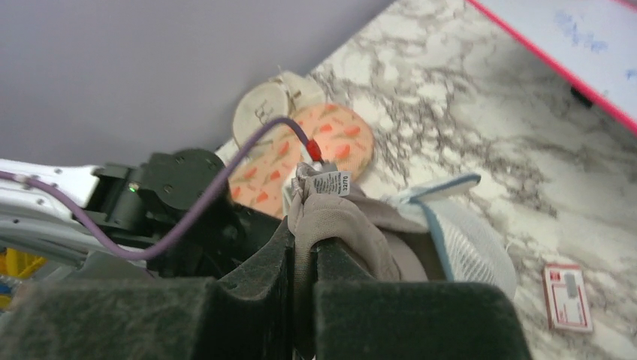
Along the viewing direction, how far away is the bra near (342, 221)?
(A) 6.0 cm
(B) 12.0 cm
(B)
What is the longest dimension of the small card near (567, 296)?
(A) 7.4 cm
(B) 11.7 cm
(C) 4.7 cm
(A)
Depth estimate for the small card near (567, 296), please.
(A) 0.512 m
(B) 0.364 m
(B)
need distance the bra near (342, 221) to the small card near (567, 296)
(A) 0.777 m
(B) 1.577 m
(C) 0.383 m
(C)
